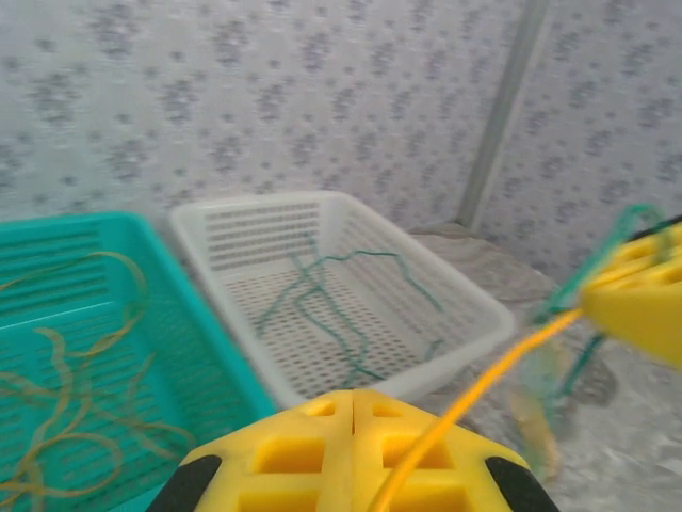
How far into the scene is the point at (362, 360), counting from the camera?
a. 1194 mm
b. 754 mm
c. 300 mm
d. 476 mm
d. 476 mm
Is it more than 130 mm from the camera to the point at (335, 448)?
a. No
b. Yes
a. No
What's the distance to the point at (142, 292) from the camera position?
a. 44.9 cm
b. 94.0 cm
a. 44.9 cm
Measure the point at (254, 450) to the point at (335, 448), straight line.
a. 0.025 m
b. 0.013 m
b. 0.013 m
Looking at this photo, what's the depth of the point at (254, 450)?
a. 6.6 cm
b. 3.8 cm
a. 6.6 cm
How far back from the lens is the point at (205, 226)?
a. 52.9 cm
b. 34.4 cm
a. 52.9 cm
